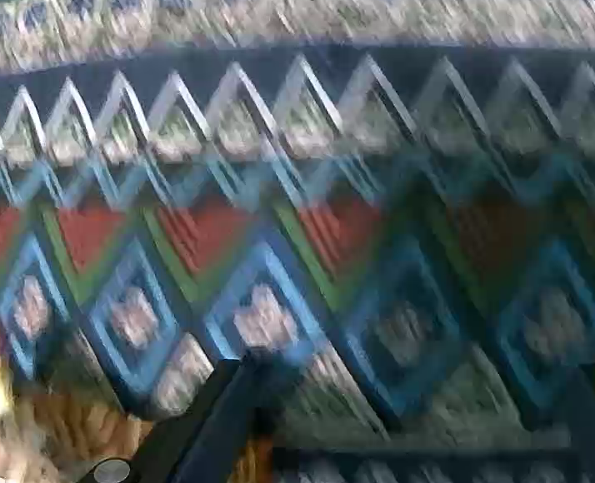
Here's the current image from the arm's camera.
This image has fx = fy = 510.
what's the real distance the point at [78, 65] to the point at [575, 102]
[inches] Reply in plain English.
About 5.5 inches, straight-line.

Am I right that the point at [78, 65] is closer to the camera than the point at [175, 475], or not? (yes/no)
no

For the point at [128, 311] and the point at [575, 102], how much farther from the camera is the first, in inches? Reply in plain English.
Looks like 0.8 inches.

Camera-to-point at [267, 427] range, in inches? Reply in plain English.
Roughly 4.8 inches from the viewpoint.

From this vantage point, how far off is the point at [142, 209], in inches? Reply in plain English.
Estimated at 5.2 inches.

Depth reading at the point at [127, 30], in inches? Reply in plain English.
Depth: 5.3 inches.

